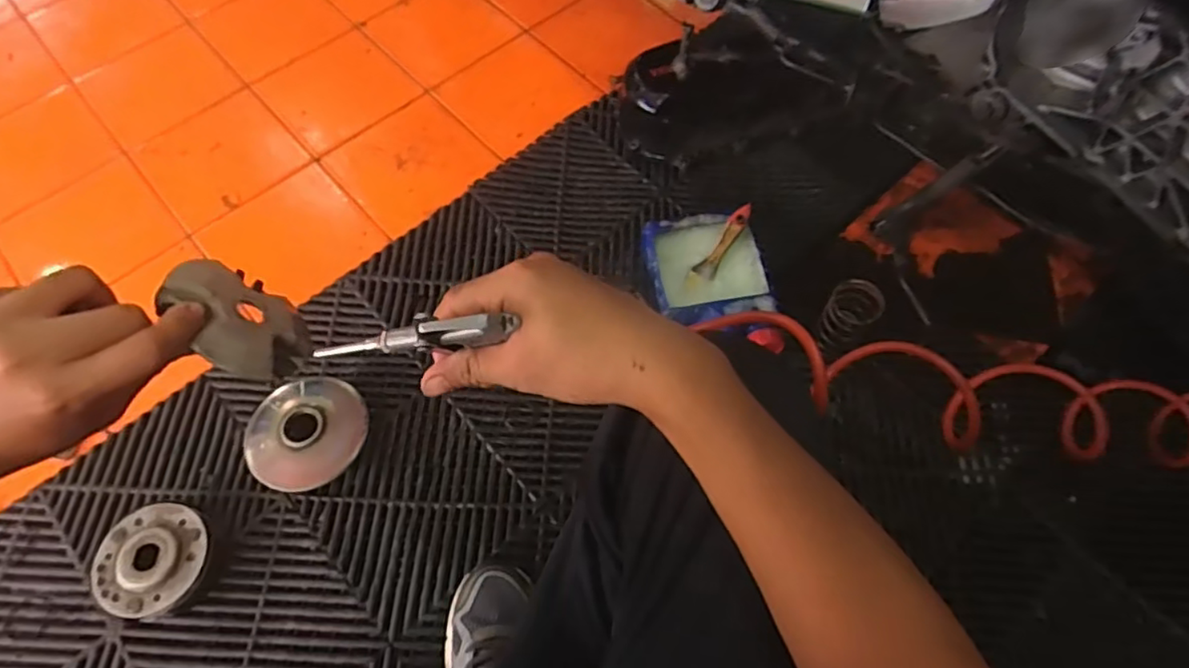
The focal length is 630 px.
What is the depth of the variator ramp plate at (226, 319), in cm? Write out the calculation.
Opposite edges: (165, 276), (309, 357)
Actual size across the line of sight: about 9.8 cm
Apparent size = sqrt((309 - 165)^2 + (357 - 276)^2) = 165 px
Depth = focal length * actual size / apparent size = 630 * 9.8 / 165 = 37.4 cm
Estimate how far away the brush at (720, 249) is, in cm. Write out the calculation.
Opposite edges: (750, 204), (697, 277)
Actual size across the line of sight: about 11.5 cm
Apparent size = sqrt((750 - 697)^2 + (277 - 204)^2) = 90 px
Depth = focal length * actual size / apparent size = 630 * 11.5 / 90 = 80.5 cm
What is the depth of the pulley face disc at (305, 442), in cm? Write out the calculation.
Opposite edges: (243, 432), (368, 432)
Actual size across the line of sight: about 14.5 cm
Apparent size = 368 - 243 = 125 px
Depth = focal length * actual size / apparent size = 630 * 14.5 / 125 = 73.1 cm
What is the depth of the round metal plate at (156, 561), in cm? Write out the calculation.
Opposite edges: (92, 561), (205, 561)
Actual size across the line of sight: about 12.3 cm
Apparent size = 205 - 92 = 113 px
Depth = focal length * actual size / apparent size = 630 * 12.3 / 113 = 68.6 cm
